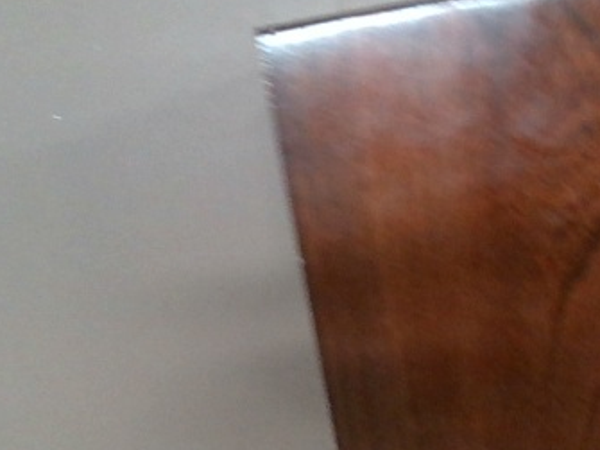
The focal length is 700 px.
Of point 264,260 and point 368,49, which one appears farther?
point 264,260

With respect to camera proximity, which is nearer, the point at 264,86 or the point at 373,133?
the point at 373,133

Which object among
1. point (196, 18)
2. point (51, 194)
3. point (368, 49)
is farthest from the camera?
point (51, 194)

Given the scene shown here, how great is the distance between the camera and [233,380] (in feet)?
1.942

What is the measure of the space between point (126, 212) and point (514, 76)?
1.159ft

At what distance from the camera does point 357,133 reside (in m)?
0.338

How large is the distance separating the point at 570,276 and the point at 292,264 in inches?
10.65

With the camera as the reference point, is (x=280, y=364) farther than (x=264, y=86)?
Yes

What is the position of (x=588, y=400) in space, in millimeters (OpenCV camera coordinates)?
(151, 92, 348)

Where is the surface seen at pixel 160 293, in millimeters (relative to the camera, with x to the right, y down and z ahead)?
(-115, 57, 585)

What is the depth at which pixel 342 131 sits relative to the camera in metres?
0.338

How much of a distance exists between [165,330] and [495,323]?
1.067 ft

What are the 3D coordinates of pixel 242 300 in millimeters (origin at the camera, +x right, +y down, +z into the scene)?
(-46, 63, 579)

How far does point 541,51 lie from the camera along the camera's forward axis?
1.056 ft

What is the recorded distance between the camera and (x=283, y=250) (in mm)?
567

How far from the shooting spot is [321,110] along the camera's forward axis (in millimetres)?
337

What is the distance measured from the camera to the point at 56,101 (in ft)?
1.857

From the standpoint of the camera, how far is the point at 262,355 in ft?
1.921

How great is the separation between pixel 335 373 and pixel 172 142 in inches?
10.76

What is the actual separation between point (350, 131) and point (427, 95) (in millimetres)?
40

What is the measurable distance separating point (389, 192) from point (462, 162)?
0.039 meters

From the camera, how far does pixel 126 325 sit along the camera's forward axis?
593mm

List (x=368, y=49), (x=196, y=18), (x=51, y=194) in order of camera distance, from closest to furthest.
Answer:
(x=368, y=49)
(x=196, y=18)
(x=51, y=194)
